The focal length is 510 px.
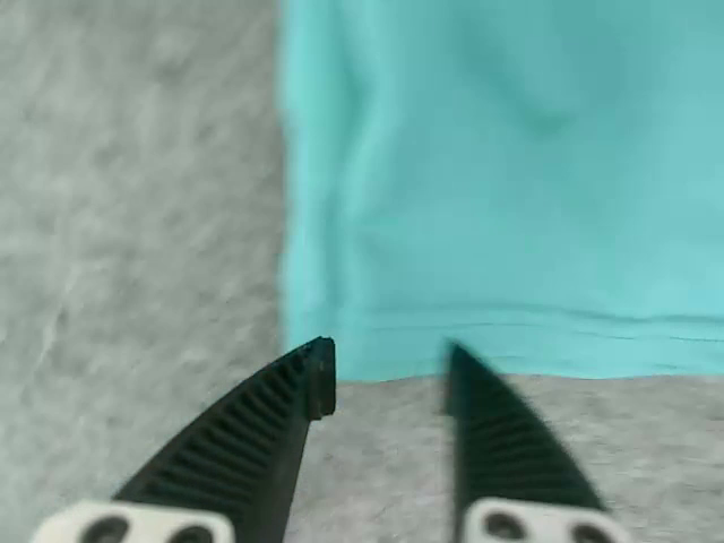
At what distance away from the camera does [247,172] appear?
172 millimetres

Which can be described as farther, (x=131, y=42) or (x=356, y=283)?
(x=356, y=283)

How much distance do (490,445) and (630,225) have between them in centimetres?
11.3

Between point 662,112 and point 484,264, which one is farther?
point 484,264

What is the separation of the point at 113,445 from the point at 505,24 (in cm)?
23.3

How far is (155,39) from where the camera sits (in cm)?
15.4

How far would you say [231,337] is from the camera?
20.3 cm

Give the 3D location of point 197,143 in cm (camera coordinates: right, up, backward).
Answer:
(-5.7, 4.2, -16.8)

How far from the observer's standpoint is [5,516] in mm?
264

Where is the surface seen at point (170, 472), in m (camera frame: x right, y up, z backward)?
(-0.033, -0.033, -0.084)

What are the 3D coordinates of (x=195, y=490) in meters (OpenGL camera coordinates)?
(-0.028, -0.035, -0.081)

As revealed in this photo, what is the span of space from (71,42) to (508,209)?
147 mm

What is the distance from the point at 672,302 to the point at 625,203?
4.5 centimetres

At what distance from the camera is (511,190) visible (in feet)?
0.56

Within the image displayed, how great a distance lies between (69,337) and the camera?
0.675 ft

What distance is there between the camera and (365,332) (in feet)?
0.65

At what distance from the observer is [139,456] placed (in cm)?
23.6

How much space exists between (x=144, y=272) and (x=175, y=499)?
0.424ft

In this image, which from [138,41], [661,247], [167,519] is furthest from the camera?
[661,247]

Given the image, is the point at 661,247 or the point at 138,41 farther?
the point at 661,247

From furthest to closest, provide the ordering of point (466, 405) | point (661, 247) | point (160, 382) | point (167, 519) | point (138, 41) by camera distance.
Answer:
point (160, 382)
point (661, 247)
point (138, 41)
point (466, 405)
point (167, 519)

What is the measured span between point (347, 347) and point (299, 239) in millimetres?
49

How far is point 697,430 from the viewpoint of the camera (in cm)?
21.4
